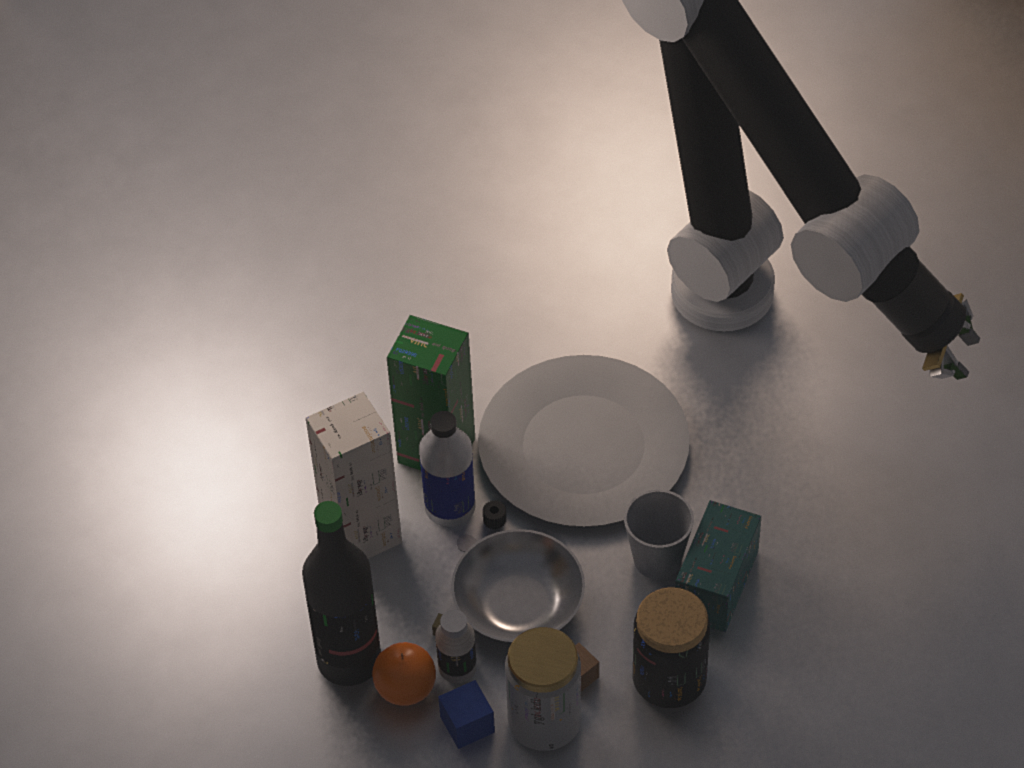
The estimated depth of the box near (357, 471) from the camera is 295 centimetres.
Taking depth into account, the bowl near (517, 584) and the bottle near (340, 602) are 29 centimetres apart.
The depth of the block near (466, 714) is 291 centimetres.
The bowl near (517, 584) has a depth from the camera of 306 centimetres.
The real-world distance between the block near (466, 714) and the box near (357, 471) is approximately 30 centimetres.
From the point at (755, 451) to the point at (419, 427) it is 42 centimetres.
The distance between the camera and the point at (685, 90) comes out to 303 centimetres.
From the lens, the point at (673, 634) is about 286 centimetres away.
